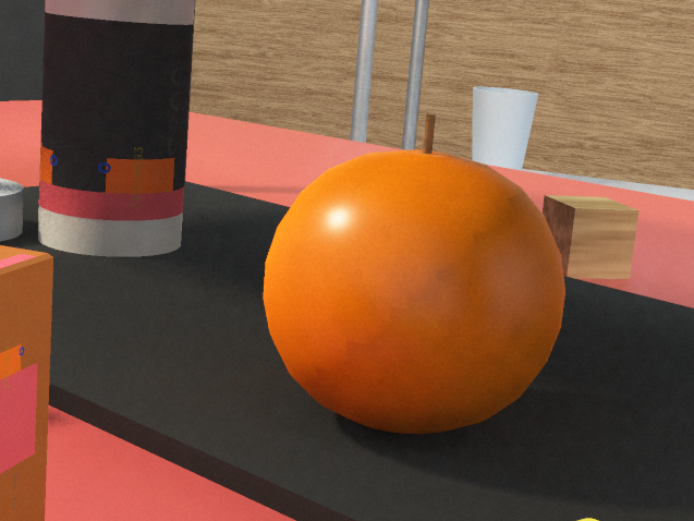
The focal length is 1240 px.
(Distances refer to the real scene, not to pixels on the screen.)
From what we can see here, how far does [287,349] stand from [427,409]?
0.129 feet

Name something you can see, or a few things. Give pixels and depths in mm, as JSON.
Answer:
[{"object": "block", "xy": [592, 235], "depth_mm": 566}]

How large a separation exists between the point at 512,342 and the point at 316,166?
552 millimetres

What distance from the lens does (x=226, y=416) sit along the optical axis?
1.095ft

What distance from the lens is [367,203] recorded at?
30.4 centimetres

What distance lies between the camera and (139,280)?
0.470 m

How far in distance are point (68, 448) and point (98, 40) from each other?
21.4 cm

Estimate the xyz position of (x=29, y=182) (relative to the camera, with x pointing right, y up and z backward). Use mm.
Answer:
(-176, 43, -691)

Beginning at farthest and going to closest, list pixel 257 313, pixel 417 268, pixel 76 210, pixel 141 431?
1. pixel 76 210
2. pixel 257 313
3. pixel 141 431
4. pixel 417 268

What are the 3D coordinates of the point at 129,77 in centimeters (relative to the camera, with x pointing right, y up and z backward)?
(-8.6, 7.2, -49.0)

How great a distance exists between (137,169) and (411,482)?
0.241m

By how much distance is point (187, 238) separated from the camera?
0.552 m

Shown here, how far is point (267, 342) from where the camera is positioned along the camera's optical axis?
405mm

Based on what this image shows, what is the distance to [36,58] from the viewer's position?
2.492 metres

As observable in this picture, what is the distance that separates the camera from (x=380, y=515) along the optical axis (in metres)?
0.280

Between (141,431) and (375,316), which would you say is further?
(141,431)

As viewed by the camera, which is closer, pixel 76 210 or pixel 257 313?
pixel 257 313

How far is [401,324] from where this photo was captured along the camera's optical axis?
296 millimetres
